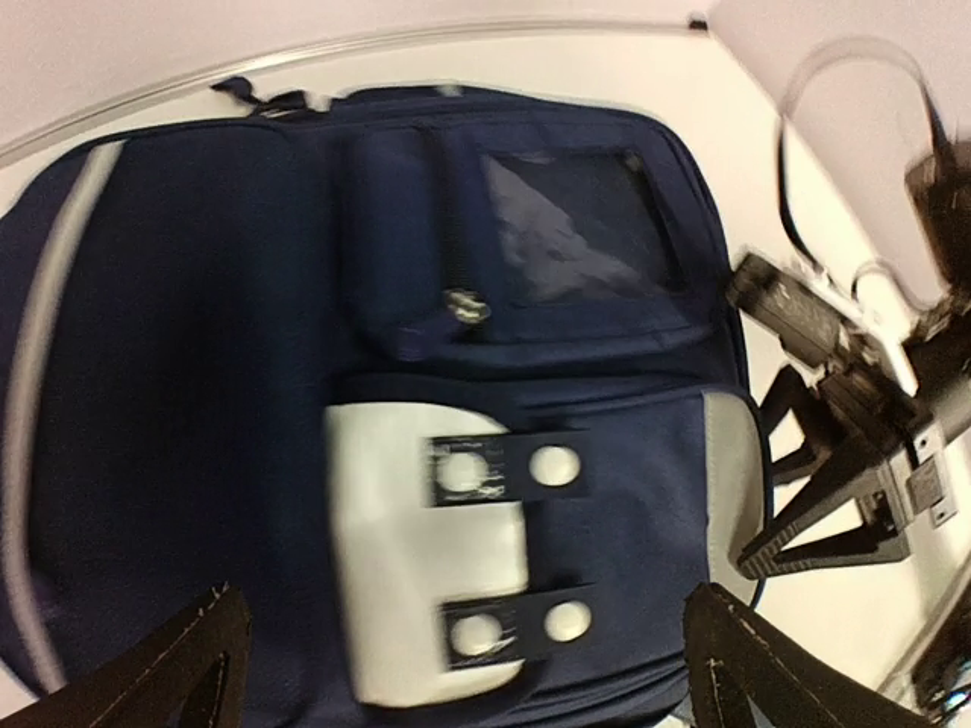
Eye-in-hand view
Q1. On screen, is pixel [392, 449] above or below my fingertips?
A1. Pixel [392, 449] appears above the fingertips in the picture.

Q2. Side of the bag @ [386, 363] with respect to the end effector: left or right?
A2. Easy: left.

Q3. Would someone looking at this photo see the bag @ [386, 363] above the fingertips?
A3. Yes.

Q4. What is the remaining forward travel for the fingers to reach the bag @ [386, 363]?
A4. 0.095 m or so.

